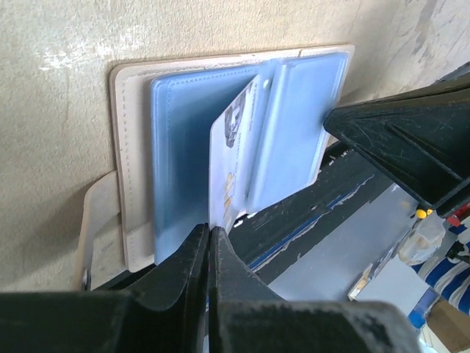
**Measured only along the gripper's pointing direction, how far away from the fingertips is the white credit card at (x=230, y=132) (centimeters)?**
About 2.3 centimeters along the axis.

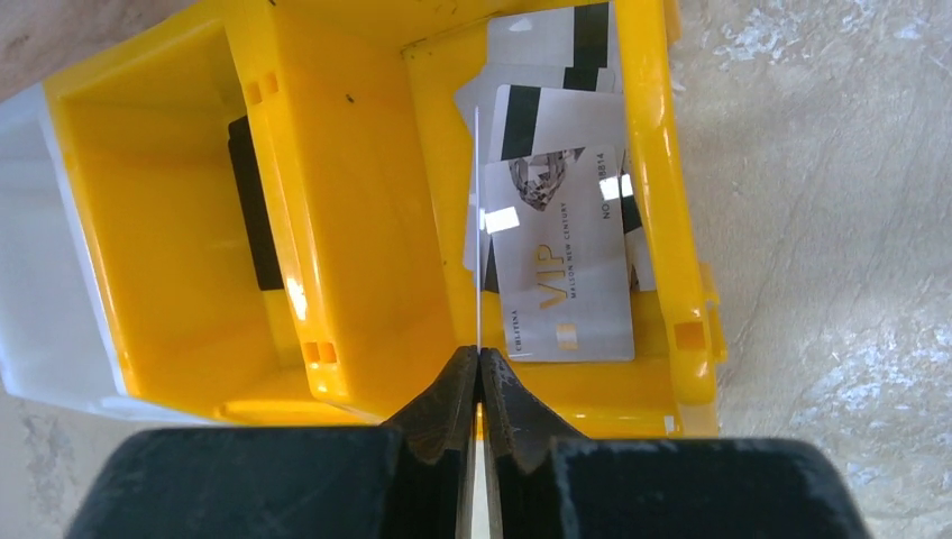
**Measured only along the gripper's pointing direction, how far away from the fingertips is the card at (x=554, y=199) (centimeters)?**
About 7.3 centimeters along the axis.

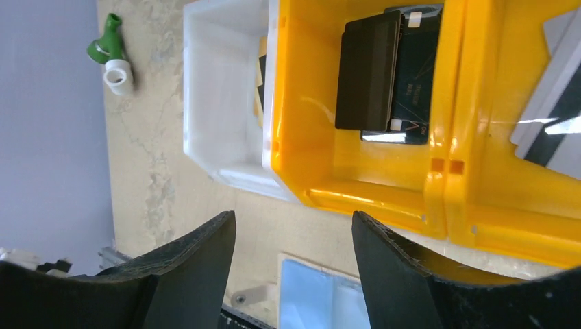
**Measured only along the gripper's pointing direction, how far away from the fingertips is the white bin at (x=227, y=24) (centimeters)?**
About 21.4 centimeters along the axis.

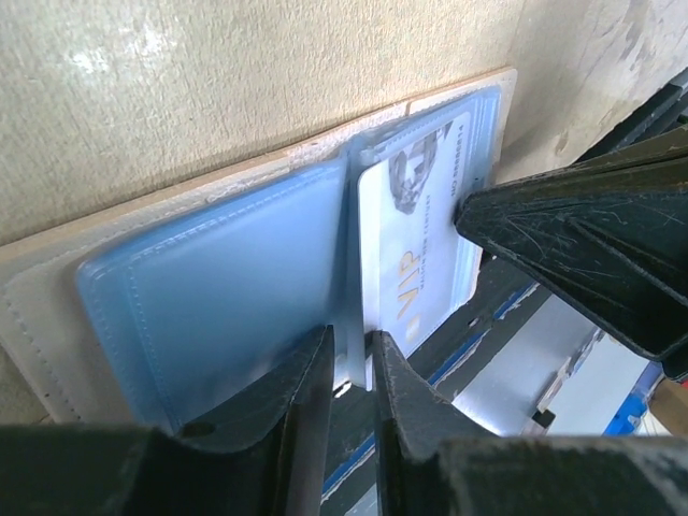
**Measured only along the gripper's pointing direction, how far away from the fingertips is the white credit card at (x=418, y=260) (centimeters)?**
About 2.7 centimeters along the axis.

